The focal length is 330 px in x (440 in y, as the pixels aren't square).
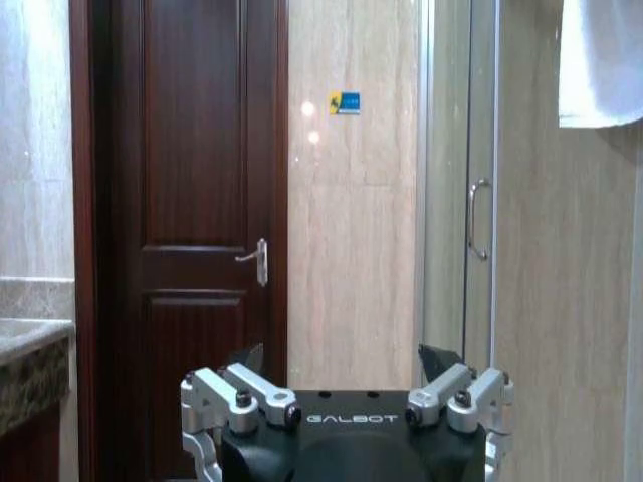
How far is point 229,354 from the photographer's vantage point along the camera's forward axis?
1379 millimetres

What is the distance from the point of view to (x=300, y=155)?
1271 millimetres

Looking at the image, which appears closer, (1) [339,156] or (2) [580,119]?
(2) [580,119]

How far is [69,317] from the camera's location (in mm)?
1237

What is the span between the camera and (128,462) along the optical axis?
1.375 metres

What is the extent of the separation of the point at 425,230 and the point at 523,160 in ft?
1.511

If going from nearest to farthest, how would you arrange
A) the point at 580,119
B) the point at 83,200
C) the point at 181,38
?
the point at 580,119 → the point at 83,200 → the point at 181,38

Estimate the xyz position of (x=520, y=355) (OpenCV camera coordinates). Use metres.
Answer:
(0.800, 0.341, 1.307)

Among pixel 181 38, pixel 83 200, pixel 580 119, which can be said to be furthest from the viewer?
pixel 181 38

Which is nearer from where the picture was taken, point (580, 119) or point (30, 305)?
point (580, 119)

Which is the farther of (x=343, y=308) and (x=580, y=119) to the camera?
(x=343, y=308)

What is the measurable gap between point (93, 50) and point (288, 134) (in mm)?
775

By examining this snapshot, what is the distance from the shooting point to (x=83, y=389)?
1.245m

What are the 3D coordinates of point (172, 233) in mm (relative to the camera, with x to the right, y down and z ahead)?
(-627, -32, 1355)

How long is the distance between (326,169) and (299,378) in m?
0.626

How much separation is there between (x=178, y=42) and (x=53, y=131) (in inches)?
21.13

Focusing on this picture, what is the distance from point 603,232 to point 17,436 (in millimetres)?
2238

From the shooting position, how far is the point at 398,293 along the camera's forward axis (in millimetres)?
1292

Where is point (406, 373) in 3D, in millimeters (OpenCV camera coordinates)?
(332, 387, 1297)

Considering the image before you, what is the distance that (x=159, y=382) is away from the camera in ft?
4.503

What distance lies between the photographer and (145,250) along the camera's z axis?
1.350m

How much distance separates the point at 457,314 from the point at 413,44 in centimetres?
79.2

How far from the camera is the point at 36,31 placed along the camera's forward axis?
124.0cm
